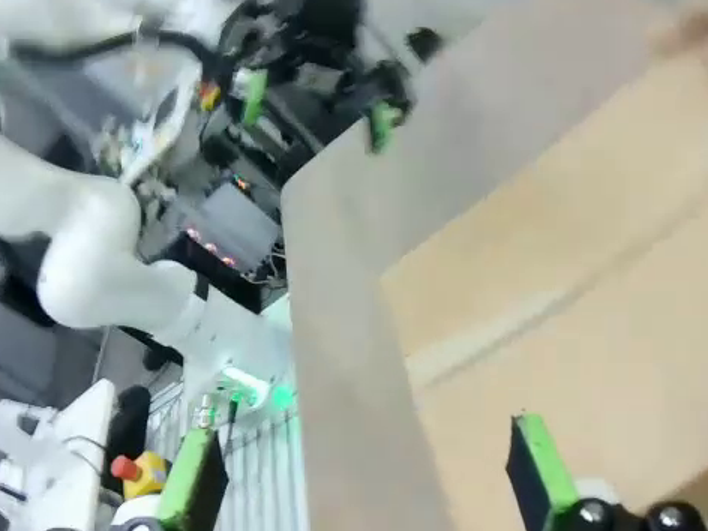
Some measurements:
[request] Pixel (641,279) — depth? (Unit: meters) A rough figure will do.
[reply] 0.27
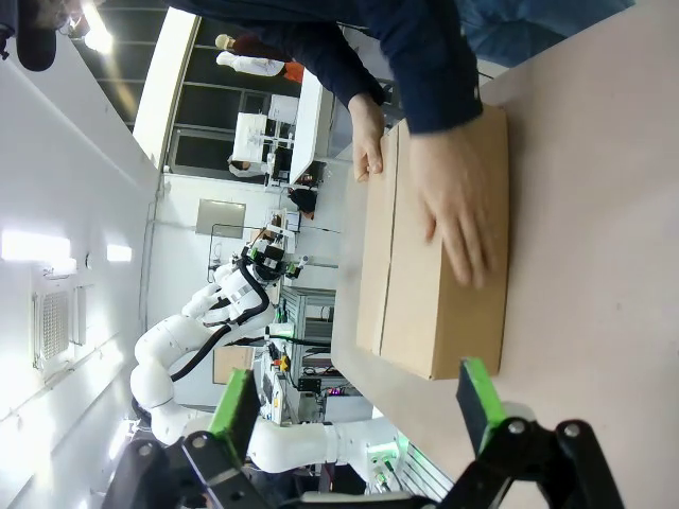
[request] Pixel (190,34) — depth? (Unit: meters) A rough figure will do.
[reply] 4.60
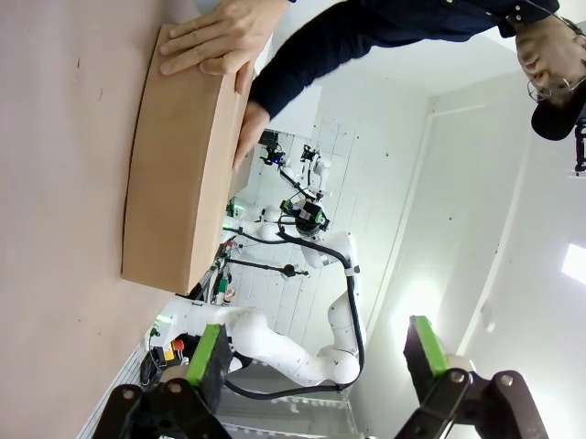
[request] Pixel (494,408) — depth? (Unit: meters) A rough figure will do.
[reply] 0.08
